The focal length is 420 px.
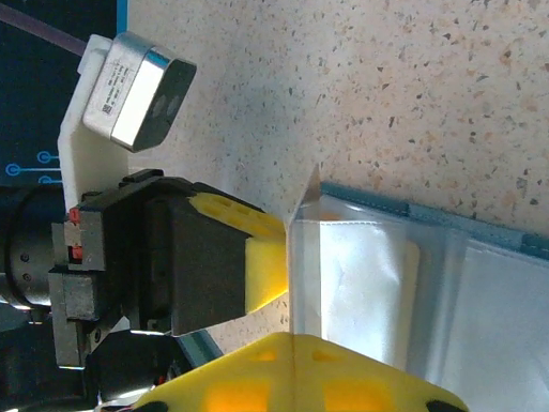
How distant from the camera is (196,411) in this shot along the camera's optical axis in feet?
0.21

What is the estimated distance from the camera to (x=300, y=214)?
20.8 centimetres

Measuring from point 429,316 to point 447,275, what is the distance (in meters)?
0.02

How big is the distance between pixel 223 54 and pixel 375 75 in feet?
0.49

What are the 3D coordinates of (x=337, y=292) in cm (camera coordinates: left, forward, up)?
(-2.8, 18.6, -3.9)

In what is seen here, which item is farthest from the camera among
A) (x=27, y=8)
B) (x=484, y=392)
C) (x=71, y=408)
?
(x=27, y=8)

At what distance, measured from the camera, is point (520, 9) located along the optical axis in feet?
0.38

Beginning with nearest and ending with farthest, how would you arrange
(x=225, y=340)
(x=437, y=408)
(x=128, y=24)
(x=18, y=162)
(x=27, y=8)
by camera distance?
(x=437, y=408) → (x=225, y=340) → (x=128, y=24) → (x=27, y=8) → (x=18, y=162)

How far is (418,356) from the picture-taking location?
151 mm

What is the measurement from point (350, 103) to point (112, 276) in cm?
12.0

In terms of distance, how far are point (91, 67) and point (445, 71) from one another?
0.13 metres

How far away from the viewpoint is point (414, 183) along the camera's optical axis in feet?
0.49

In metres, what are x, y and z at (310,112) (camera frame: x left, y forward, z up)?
(-0.018, 0.202, 0.045)

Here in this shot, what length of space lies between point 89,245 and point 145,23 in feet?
1.19

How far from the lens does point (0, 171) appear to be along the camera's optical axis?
2.038ft

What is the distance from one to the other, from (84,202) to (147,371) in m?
0.28

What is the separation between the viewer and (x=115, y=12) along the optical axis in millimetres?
629

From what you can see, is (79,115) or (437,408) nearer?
(437,408)

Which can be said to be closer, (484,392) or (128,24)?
(484,392)

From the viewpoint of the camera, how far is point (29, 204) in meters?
0.20

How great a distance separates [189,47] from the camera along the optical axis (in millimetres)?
334

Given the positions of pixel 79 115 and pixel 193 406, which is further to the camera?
pixel 79 115

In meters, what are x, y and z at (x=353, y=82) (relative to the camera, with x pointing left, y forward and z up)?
(-0.034, 0.175, 0.052)
